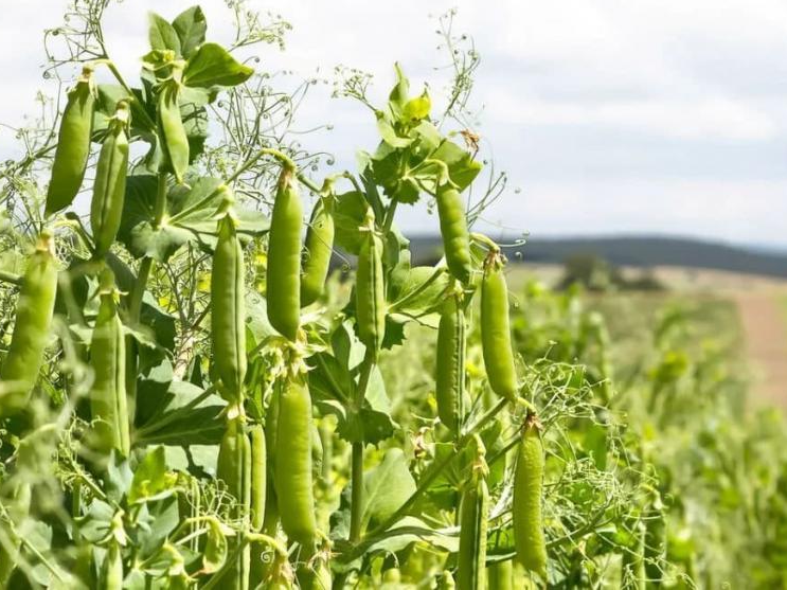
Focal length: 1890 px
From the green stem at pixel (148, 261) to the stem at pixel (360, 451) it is 12.8 cm.
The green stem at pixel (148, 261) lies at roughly 77.9 cm from the camera.
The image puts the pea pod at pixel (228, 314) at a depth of 74.7 cm.
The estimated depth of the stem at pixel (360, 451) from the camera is 82.5 cm.
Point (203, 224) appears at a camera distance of 78.8 cm.
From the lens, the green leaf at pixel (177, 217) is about 78.8 cm away.
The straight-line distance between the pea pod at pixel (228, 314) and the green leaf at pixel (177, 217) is 6.2 cm.
